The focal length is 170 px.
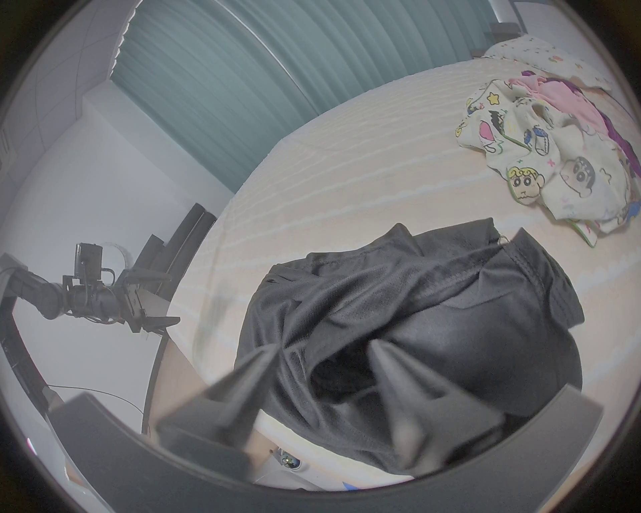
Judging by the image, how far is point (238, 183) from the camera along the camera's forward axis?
209.5 centimetres

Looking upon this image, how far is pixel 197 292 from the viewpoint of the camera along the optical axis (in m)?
0.452

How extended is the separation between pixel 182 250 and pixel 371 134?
214.7 cm

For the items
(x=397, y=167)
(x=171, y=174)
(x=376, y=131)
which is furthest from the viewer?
(x=171, y=174)

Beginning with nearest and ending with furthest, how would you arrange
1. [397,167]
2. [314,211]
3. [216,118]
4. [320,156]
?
[397,167] < [314,211] < [320,156] < [216,118]

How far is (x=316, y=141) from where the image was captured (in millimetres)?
572

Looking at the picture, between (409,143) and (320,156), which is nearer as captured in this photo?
(409,143)

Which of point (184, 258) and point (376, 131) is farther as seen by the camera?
point (184, 258)

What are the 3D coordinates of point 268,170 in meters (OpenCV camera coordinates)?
(-0.238, -0.402, 0.734)

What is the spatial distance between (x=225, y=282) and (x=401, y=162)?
42.9 centimetres

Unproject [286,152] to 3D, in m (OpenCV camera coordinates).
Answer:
(-0.165, -0.505, 0.756)

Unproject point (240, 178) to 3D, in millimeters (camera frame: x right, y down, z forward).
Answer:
(-1043, -1025, 2025)

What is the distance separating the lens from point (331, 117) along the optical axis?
2.459 feet

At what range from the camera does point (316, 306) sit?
0.451 ft

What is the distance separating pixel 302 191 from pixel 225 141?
6.310ft

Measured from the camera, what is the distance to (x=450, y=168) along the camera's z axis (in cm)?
18.7

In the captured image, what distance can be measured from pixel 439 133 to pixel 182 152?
104.76 inches

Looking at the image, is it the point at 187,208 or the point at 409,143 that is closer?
the point at 409,143

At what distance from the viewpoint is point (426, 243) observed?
0.144 meters

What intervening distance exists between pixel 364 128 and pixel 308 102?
3.941 feet

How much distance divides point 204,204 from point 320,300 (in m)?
2.422

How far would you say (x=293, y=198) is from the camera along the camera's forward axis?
15.44 inches

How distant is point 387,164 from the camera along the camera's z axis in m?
0.267
